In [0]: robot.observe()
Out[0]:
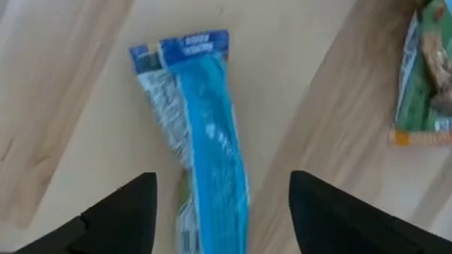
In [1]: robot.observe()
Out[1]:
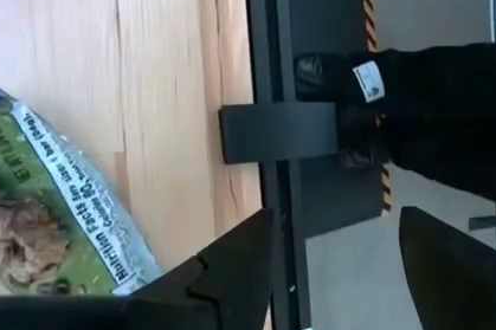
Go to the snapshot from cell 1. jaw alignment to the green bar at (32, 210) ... Left: 9.0 centimeters and up: 0.4 centimeters.
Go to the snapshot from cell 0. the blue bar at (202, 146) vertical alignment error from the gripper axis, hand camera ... Up: 0.1 centimeters.
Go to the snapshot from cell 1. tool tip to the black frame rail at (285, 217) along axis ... 6.6 centimeters.
